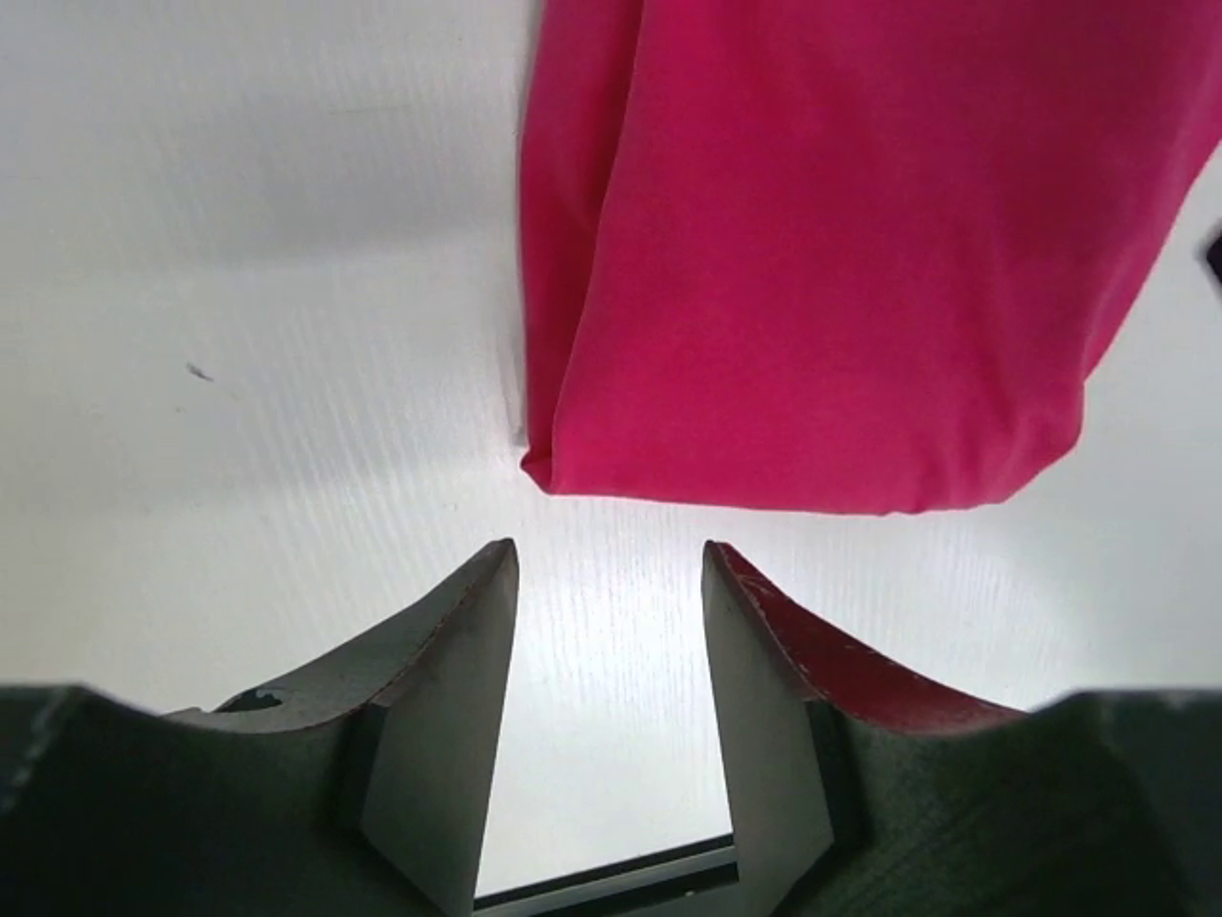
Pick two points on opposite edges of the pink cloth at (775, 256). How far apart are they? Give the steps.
Actual size ≈ 18.1 cm
Opposite edges: (524, 256), (1154, 256)
Size in the image = 1154 − 524 = 630 px
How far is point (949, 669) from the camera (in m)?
0.351
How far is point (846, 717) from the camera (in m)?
0.065
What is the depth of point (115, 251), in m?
0.199
